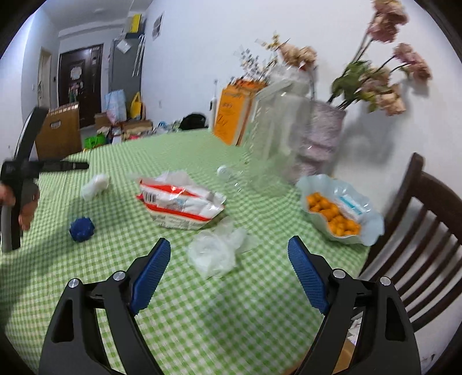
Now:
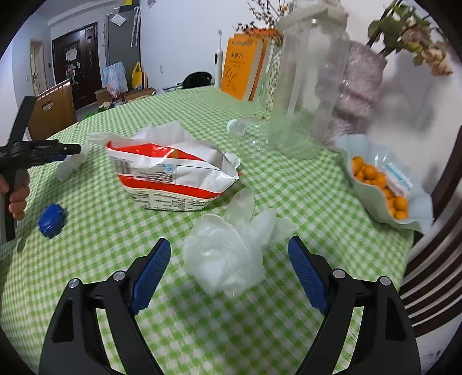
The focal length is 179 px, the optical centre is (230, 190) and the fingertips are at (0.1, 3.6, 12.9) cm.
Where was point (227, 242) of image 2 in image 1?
[214, 245]
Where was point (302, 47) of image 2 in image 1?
[273, 113]
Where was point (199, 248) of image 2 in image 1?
[196, 249]
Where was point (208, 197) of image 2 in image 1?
[204, 221]
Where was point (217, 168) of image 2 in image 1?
[210, 202]
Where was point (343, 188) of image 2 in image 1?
[301, 216]
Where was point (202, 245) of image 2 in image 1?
[198, 247]
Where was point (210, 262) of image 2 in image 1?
[204, 257]
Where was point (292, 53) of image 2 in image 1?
[265, 117]
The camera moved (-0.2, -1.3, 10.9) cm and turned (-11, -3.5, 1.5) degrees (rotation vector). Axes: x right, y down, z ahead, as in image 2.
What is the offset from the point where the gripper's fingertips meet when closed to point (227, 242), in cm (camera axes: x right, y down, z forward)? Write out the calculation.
Same point in image 1: (214, 245)
Lens distortion: small
Without the rotation = (214, 245) rotated by (11, 3.5, -1.5) degrees = (226, 209)
Disparity in y = 209 - 242 = -33 px
Pixels from centre = 209 - 190 = 19 px
Depth = (focal length * move down - pixels from centre * move ahead) / disparity = (179 * (-1.3) - 19 * 10.9) / (-33) = (-232.7 - 207.1) / (-33) = -439.8 / (-33) = 13.3 cm
Right of the camera = (x - centre x) * depth / focal length = (227 - 230) * 13.3 / 179 = -0.2 cm
Down from the camera = (y - centre y) * depth / focal length = (242 - 190) * 13.3 / 179 = 3.9 cm
From the fingertips = (right, down, depth) - fingertips = (-0.2, 3.9, 13.3) - (0.1, 3.6, 12.9) = (-0.3, 0.3, 0.4) cm
Between the fingers? yes
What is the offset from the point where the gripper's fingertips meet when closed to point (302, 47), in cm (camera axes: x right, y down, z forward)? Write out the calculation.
Same point in image 1: (273, 113)
Lens distortion: too large to triangulate
Depth by eye ≈ 17.1 cm
Right of the camera ≈ 10.0 cm
Down from the camera ≈ -19.9 cm
From the fingertips = (right, down, depth) - fingertips = (10.0, -19.9, 17.1) - (0.1, 3.6, 12.9) = (9.9, -23.5, 4.2) cm
Between the fingers? no
